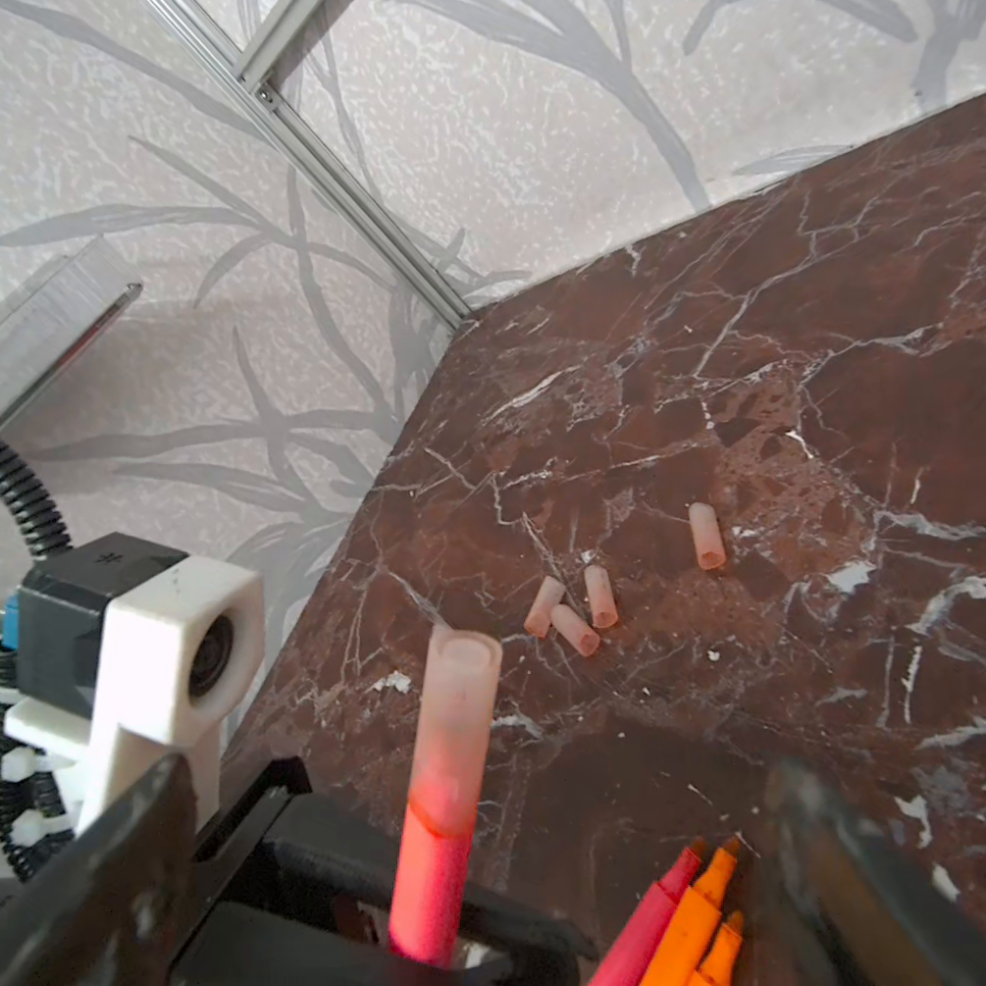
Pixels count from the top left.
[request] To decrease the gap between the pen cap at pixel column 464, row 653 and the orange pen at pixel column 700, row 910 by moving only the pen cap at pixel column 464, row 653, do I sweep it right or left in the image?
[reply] right
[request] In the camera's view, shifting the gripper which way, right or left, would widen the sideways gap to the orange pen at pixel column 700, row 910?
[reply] left
